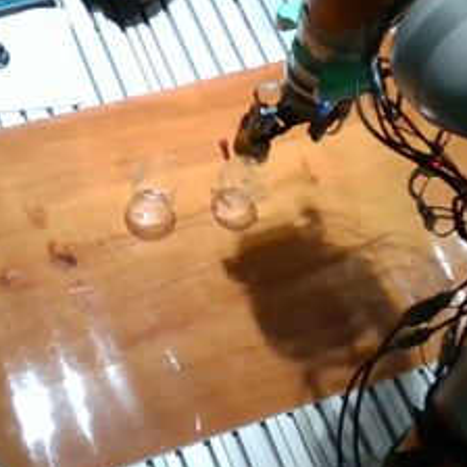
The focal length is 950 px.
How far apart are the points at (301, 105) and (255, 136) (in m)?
0.084
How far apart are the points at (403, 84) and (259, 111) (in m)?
0.353
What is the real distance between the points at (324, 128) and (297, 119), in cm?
8.6
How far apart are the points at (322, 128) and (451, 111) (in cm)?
48.0
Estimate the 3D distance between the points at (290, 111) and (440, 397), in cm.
45.5
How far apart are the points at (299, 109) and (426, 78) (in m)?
0.364
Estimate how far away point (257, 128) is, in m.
1.250
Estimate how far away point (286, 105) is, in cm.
122.8
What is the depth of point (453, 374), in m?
0.933
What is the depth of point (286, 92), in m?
1.218
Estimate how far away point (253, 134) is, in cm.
126.4
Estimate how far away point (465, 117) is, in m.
0.845
